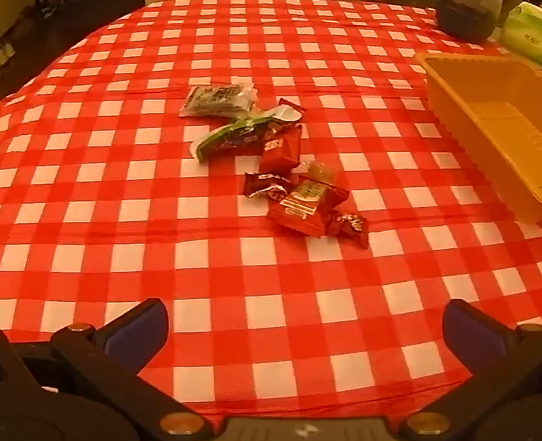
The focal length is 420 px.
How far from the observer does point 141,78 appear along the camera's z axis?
529mm

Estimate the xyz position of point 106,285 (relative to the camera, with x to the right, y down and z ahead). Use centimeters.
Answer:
(-13.3, 5.3, 32.1)

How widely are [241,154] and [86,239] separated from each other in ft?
0.589

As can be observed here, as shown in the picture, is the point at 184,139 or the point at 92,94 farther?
the point at 92,94

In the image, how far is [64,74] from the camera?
535 millimetres

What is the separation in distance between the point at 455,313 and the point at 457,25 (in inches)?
28.91

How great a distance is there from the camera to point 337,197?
376 millimetres

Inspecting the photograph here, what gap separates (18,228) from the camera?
0.351 meters

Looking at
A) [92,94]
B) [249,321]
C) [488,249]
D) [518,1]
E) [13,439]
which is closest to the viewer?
[13,439]

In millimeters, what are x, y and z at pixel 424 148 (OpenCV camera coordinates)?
(175, -82, 457)

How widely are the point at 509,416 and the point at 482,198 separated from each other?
397 mm

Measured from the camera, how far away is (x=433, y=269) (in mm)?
343

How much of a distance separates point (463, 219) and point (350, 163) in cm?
13.1

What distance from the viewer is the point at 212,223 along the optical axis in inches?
14.52

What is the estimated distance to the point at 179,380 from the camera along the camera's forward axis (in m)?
0.274

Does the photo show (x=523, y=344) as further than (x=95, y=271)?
No

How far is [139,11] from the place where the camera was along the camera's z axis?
2.318ft

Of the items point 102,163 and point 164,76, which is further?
point 164,76

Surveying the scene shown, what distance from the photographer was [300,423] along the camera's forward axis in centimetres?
6.2

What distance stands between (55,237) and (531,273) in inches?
17.39

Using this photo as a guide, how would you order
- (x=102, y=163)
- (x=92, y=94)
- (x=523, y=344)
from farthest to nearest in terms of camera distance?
1. (x=92, y=94)
2. (x=102, y=163)
3. (x=523, y=344)

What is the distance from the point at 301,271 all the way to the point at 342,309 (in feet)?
0.152

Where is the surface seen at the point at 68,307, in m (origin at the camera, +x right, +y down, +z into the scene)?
(-0.162, 0.070, 0.305)
